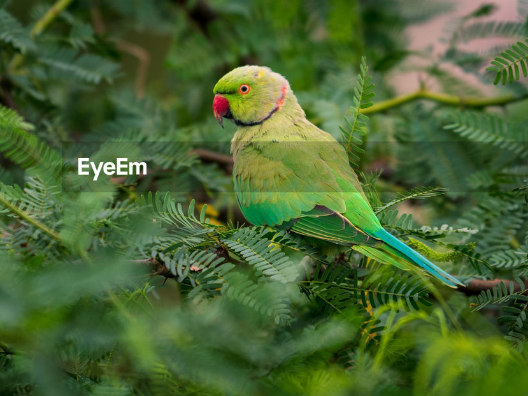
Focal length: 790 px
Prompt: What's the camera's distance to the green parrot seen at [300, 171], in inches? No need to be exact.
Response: 26 inches

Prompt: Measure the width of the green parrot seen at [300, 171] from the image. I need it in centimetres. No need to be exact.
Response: 10 centimetres

